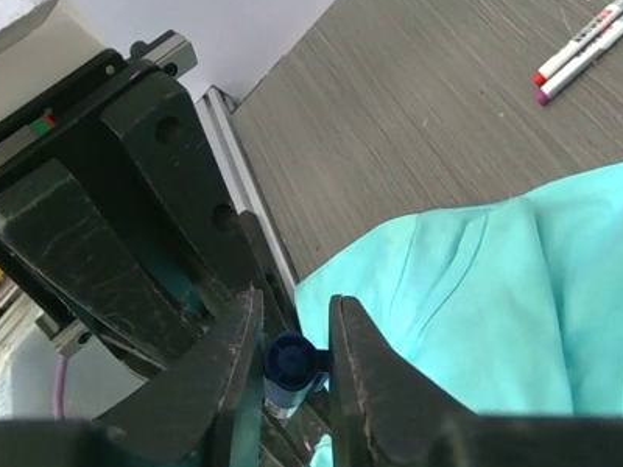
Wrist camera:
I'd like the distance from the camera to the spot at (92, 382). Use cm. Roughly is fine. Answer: 74 cm, roughly.
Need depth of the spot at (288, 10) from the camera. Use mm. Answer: Estimated at 744 mm.
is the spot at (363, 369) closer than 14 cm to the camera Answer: Yes
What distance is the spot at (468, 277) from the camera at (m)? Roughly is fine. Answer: Depth: 0.43 m.
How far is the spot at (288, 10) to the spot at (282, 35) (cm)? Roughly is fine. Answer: That's roughly 3 cm.
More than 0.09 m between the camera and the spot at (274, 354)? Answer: Yes
